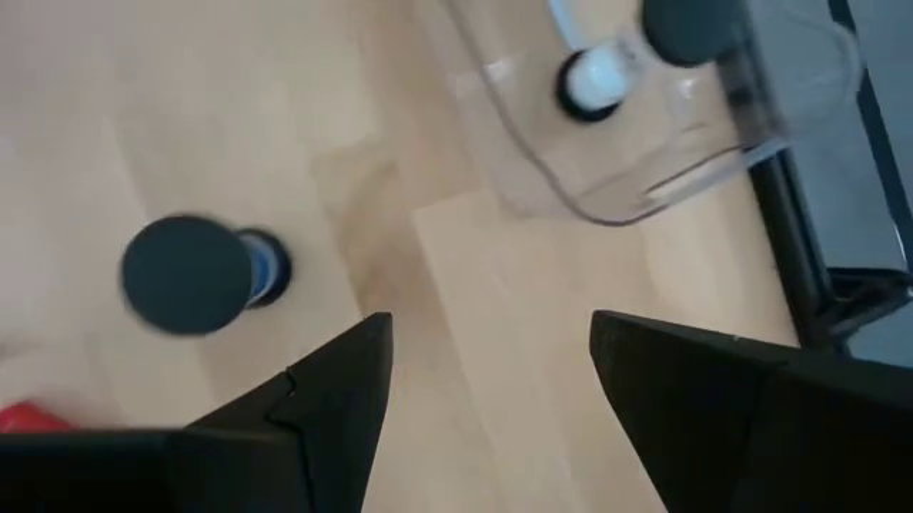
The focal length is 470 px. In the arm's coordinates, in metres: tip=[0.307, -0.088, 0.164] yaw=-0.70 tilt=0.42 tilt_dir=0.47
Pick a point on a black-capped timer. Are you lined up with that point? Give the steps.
Black-capped timer: at (193, 274)
Spot straight below the gripper: (422, 292)
Offset right in the picture ≈ -0.095 m
Offset up in the picture ≈ 0.013 m
Picture right, in the arm's axes = (cos(yaw), sin(yaw)) = (cos(-0.70), sin(-0.70)) = (0.765, -0.644)
Picture up, in the arm's axes = (-sin(yaw), cos(yaw)) = (0.644, 0.765)
Move = offset right × picture right + offset up × picture up = -0.095 × (0.765, -0.644) + 0.013 × (0.644, 0.765) = (-0.064, 0.071) m
New position = tip + move = (0.307, -0.088) + (-0.064, 0.071) = (0.243, -0.017) m
Distance to move = √((-0.064)² + 0.071²) = 0.096 m
Lined up (within 0.02 m)? 0.096 ≥ 0.02, so no
